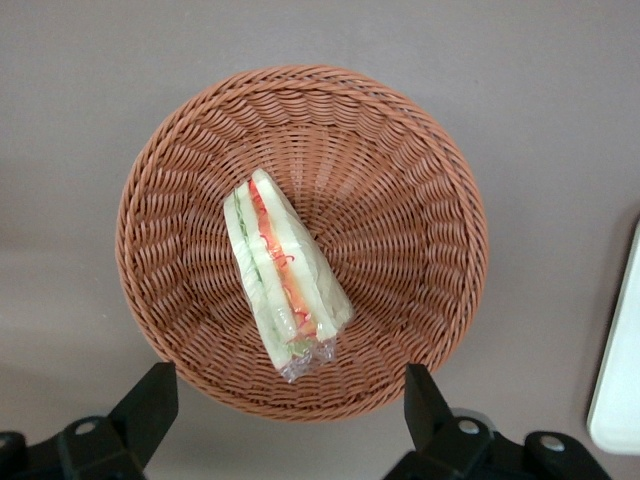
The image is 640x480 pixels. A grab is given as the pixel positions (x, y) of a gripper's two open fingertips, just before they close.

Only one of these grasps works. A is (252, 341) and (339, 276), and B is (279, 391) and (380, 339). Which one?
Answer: A

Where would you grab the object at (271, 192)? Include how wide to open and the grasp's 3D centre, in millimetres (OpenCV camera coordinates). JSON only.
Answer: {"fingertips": [[239, 321], [336, 263]], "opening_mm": 80, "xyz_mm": [-25, 33, 266]}

